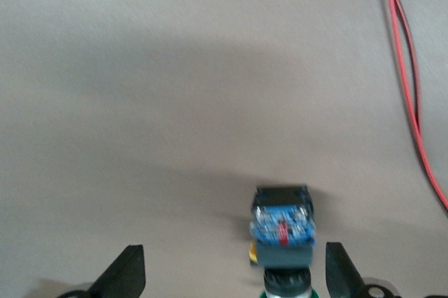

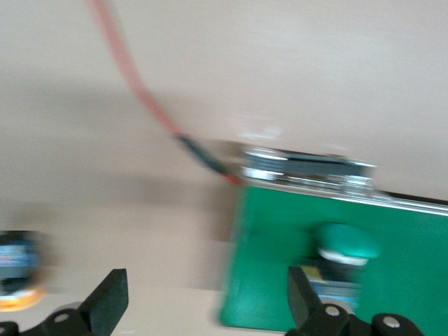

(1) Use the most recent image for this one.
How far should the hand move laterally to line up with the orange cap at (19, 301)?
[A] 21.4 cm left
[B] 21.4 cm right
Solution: A
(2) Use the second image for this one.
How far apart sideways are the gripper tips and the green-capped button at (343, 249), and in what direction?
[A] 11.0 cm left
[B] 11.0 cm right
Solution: B
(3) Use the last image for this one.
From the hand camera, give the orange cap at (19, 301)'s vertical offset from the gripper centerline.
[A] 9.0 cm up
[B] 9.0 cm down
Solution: B
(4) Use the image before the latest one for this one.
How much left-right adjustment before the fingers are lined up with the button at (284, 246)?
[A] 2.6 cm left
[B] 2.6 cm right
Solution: B
